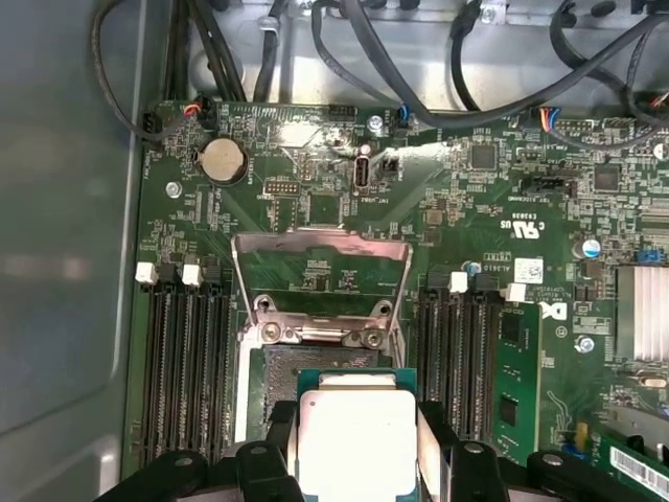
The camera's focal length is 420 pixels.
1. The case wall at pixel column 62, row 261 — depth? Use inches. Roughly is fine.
about 6 in
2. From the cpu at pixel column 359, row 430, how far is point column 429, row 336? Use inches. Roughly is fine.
about 2 in
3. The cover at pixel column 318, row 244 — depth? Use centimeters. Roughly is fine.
about 19 cm
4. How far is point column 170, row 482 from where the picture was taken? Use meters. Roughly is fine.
about 0.09 m
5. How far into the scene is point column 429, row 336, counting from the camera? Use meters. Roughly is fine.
about 0.19 m
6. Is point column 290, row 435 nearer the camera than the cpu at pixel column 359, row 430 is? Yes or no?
yes
